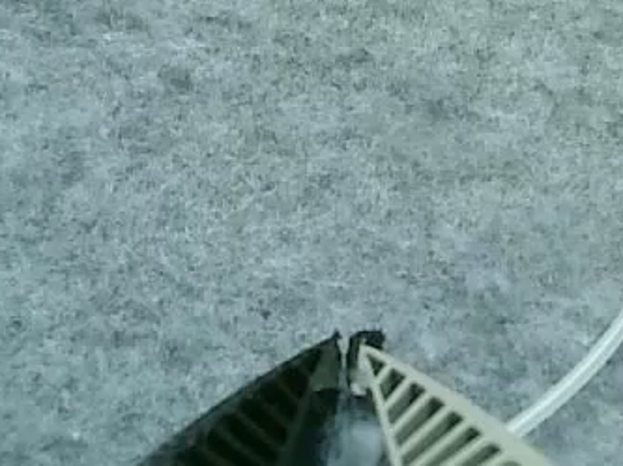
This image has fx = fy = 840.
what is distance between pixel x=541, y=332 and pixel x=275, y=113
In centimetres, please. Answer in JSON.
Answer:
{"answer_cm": 6.6}
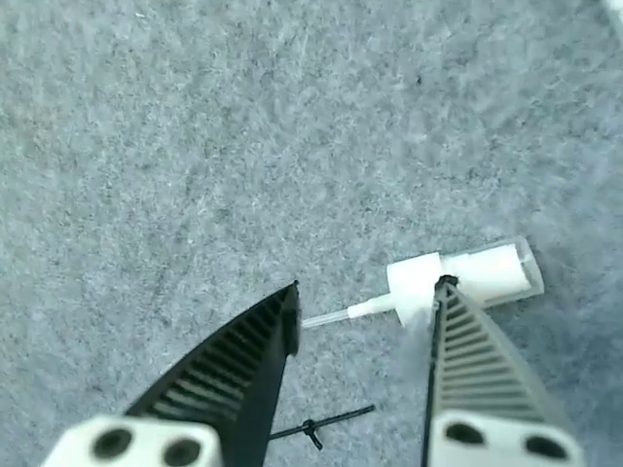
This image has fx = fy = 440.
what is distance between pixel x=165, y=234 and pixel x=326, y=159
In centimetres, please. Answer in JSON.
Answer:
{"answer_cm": 7.2}
